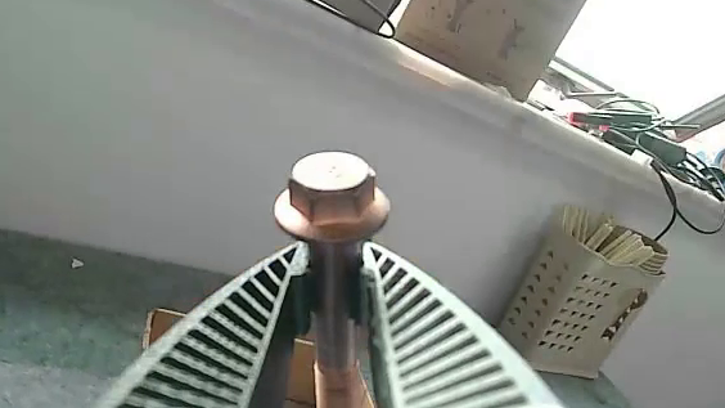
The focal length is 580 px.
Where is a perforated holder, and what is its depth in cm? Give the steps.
Location: (581, 290)
Edges: (543, 370), (603, 259)
Span in pixels = sqrt((603 - 543)^2 + (370 - 259)^2) = 126 px
Physical span ≈ 15.3 cm
Depth = focal length * physical span / span in pixels = 580 * 15.3 / 126 = 70.4 cm
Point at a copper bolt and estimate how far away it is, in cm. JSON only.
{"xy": [331, 251], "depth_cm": 11.8}
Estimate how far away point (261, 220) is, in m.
0.562
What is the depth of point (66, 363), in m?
0.380
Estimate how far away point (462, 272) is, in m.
0.689
